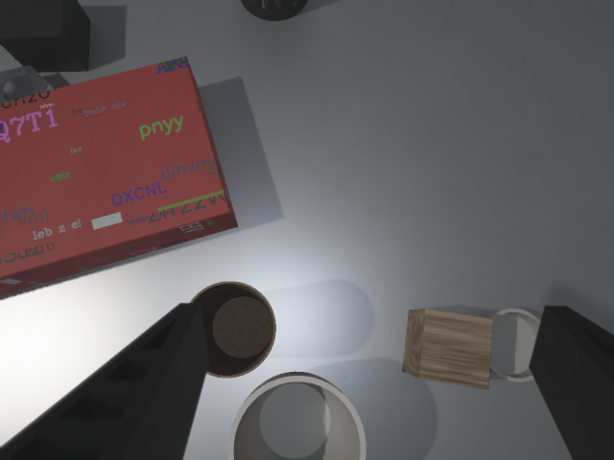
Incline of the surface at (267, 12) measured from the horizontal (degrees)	90
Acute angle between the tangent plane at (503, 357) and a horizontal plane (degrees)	0
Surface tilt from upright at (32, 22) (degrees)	90
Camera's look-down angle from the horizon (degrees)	78
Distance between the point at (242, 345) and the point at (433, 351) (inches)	5.3
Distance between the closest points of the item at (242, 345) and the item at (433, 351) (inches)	3.8
